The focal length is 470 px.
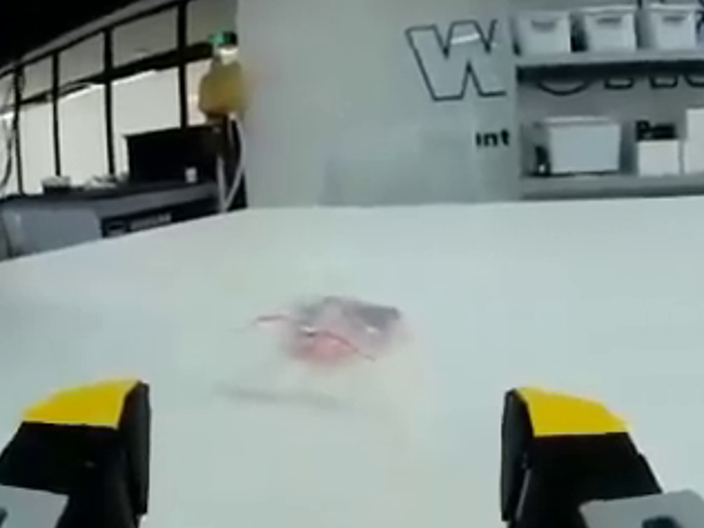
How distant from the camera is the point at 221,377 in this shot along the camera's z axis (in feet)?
0.956

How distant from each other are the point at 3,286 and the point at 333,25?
2.585m

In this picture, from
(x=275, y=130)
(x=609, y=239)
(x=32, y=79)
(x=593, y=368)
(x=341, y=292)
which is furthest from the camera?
(x=32, y=79)

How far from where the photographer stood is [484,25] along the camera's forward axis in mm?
2414

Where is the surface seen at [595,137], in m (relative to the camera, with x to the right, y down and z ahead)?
(1.230, -0.574, 2.062)

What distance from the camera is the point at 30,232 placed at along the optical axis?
2.195 metres

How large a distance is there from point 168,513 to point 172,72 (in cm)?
431.0

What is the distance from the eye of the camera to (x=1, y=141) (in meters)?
4.205

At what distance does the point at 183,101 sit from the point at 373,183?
310.0 centimetres

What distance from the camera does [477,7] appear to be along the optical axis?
2397mm

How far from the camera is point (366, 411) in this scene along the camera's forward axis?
9.77 inches

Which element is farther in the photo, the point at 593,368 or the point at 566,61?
the point at 566,61

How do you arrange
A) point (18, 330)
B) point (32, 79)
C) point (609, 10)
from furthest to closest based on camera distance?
point (32, 79), point (609, 10), point (18, 330)

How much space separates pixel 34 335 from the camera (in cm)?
33.7

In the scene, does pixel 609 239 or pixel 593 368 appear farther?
pixel 609 239

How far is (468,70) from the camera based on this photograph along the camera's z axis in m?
2.510

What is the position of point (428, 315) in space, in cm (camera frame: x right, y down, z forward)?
(6.3, 4.3, 38.6)

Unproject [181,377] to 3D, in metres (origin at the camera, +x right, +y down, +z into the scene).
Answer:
(-0.108, 0.078, 0.288)

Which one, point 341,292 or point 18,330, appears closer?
point 18,330

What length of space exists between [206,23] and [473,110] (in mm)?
2534

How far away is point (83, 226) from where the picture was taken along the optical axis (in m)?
2.107

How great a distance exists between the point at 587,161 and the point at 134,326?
227.0 cm

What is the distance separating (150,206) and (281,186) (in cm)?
86.0
